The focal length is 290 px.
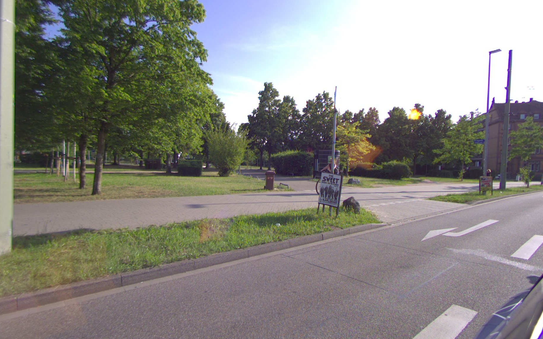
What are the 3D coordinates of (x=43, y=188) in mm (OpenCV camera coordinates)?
(-9360, 739, 11857)

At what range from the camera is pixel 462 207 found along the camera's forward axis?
40.6ft

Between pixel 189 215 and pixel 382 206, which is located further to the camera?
pixel 382 206

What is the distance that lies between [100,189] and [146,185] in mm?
2663

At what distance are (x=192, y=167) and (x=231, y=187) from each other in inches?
481

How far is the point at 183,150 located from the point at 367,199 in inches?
930

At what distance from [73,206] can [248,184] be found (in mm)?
10172

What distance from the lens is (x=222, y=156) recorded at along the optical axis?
27.0 metres

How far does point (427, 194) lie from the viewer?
53.2 ft

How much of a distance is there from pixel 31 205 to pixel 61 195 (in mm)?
2458

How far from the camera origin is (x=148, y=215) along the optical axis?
6.95 meters

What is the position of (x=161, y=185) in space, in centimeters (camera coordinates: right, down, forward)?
(-540, 78, 1427)

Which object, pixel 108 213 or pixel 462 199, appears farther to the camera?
pixel 462 199

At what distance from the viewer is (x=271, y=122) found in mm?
44799

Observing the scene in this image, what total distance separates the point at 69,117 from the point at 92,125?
1.37 m

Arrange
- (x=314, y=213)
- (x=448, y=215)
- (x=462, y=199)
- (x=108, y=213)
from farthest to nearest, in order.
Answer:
(x=462, y=199) > (x=448, y=215) > (x=314, y=213) > (x=108, y=213)

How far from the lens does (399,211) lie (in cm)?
1009

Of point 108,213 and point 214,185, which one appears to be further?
point 214,185

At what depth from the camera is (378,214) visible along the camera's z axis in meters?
9.15

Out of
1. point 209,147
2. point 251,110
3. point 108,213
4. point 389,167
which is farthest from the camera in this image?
point 251,110

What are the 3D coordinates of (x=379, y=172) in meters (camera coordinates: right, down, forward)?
(13.82, 0.32, 37.86)

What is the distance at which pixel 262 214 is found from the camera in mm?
7521

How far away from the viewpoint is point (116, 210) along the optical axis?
7265 mm
